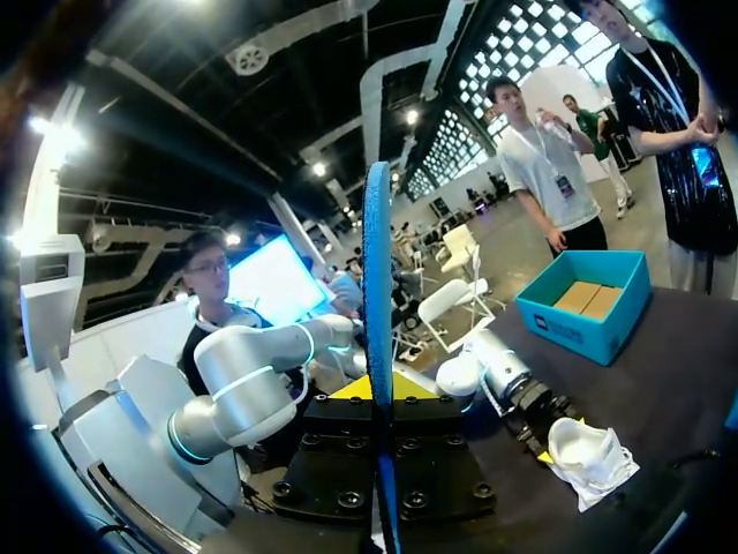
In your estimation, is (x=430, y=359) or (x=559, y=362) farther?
(x=430, y=359)

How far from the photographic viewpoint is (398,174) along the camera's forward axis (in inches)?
273.05

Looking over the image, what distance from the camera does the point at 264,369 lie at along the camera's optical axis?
1.090 feet

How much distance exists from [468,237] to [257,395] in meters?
3.051

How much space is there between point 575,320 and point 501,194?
7.585 metres

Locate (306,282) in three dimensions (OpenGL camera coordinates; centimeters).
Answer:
(-63.3, 1.3, -186.7)

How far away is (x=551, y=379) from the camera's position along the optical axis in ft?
1.604

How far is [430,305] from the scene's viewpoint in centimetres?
169.9

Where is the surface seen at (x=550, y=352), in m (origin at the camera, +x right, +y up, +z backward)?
(0.483, -0.201, -0.572)

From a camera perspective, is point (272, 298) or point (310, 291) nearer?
point (272, 298)

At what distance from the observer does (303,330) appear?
51.5 centimetres

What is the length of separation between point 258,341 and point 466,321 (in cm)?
269.5

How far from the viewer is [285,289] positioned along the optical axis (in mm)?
1795

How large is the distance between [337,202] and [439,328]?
551.9 cm

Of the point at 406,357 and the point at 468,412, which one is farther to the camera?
the point at 406,357

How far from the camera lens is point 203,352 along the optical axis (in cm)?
28.1

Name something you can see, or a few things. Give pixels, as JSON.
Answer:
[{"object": "insole", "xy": [377, 254]}]

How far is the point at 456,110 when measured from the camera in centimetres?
570.9
